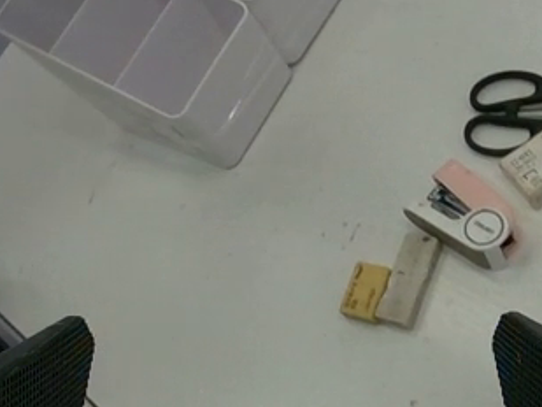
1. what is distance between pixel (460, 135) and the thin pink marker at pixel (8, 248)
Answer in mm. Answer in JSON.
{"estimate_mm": null}
